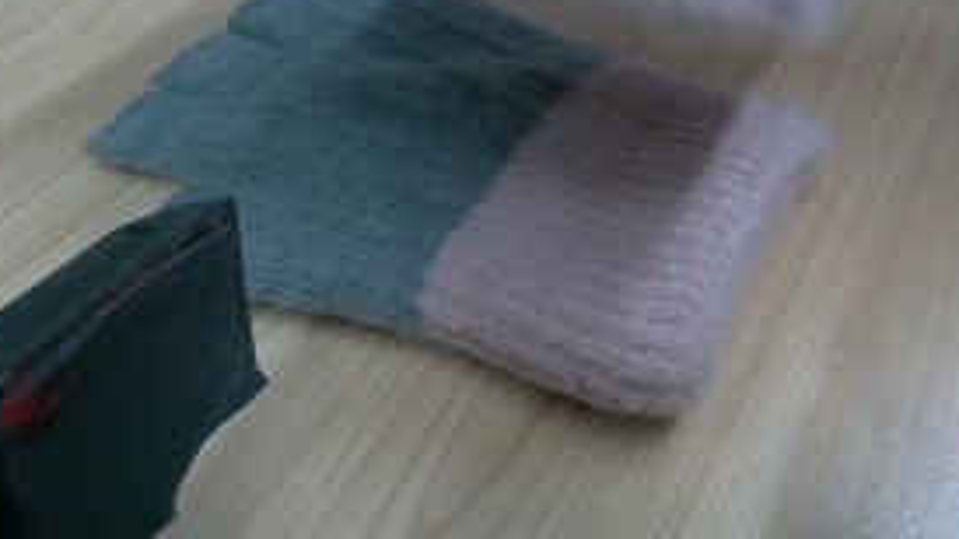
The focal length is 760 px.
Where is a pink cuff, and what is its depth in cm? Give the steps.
Position in the image: (607, 243)
Edge pixels: (504, 170), (739, 287)
Size in pixels = sqrt((739 - 504)^2 + (287 - 170)^2) = 263 px
Physical size ≈ 5.3 cm
Distance = focal length * physical size / size in pixels = 760 * 5.3 / 263 = 15.3 cm
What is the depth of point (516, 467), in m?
0.126
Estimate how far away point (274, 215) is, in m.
0.160
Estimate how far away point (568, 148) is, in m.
0.162
